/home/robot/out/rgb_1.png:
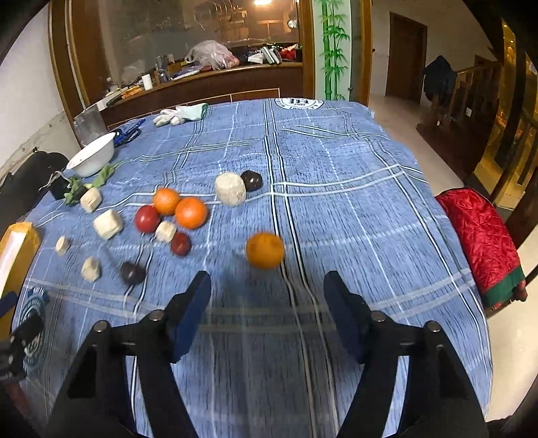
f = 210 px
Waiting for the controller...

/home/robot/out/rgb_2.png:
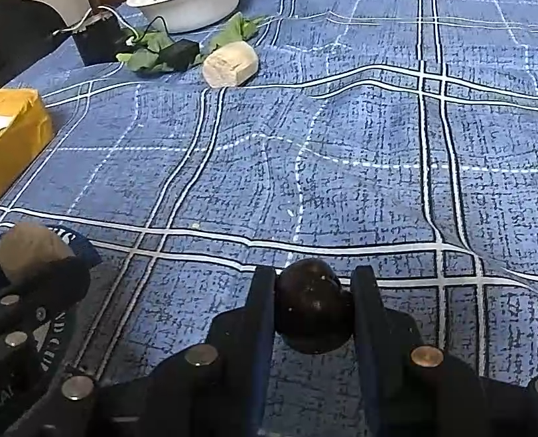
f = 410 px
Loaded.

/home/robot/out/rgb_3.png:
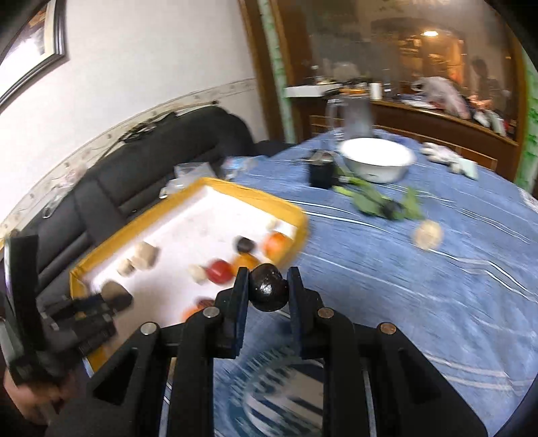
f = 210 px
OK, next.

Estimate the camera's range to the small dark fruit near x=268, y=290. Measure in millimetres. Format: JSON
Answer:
{"answer_mm": 105}
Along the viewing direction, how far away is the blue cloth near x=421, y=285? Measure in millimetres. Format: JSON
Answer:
{"answer_mm": 181}
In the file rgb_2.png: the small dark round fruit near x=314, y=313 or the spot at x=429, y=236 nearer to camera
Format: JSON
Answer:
{"answer": "small dark round fruit near x=314, y=313"}
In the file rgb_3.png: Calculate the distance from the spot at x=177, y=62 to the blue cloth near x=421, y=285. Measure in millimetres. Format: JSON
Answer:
{"answer_mm": 1480}
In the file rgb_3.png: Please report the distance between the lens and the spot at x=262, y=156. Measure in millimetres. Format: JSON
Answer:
{"answer_mm": 1071}
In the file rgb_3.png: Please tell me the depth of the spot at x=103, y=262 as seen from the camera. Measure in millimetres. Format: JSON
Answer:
{"answer_mm": 260}
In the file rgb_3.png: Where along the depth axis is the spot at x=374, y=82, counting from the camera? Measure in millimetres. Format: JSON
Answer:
{"answer_mm": 778}
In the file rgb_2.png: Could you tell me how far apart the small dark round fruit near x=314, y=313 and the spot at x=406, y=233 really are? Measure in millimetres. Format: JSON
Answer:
{"answer_mm": 89}
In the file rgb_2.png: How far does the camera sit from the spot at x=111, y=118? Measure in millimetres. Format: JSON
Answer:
{"answer_mm": 322}
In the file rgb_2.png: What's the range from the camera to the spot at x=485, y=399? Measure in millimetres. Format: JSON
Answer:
{"answer_mm": 62}
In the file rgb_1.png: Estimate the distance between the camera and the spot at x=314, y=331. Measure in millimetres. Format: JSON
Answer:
{"answer_mm": 131}
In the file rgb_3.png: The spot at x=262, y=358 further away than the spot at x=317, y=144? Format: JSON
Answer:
{"answer": false}
